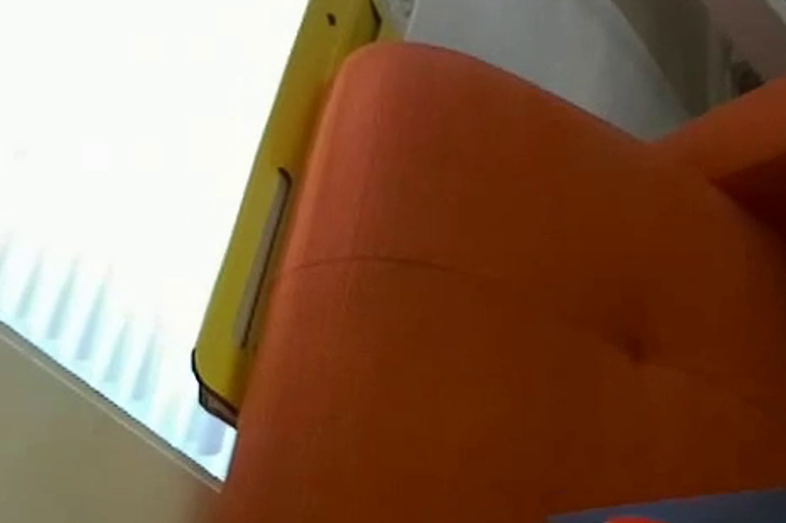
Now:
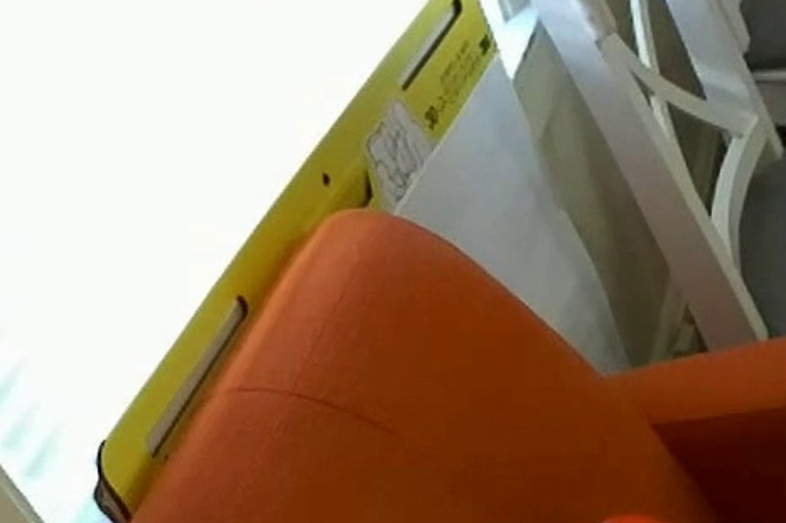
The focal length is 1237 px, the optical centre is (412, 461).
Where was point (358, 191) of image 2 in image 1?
[366, 21]
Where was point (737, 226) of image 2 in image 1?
out of view
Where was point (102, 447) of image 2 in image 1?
[194, 355]
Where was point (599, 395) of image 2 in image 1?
[652, 167]
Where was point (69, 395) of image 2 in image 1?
[151, 315]
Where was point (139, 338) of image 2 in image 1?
[198, 239]
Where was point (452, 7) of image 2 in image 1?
out of view
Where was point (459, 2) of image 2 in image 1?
out of view
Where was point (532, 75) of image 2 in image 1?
out of view
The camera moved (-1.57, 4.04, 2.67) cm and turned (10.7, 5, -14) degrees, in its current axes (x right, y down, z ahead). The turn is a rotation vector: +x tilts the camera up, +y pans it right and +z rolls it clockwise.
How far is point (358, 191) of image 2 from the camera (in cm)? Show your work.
Match in image 1: (366, 21)
Lens distortion: small
Without the rotation = (366, 21) rotated by (-10.7, -5, 14) degrees = (339, 254)
Shift in y = 254 − 191 = 63 px
Pixels from centre = 254 − 461 = -207 px
Depth = (focal length × move down − pixels from centre × move ahead) / shift = (1237 × 4.04 − (-207) × 2.67) / 63 = (4997.48 − (-552.69)) / 63 = 5550.17 / 63 = 88.1 cm
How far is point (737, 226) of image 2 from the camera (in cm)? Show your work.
Match in image 1: out of view, so can't triangulate
Depth ≈ 123.9 cm
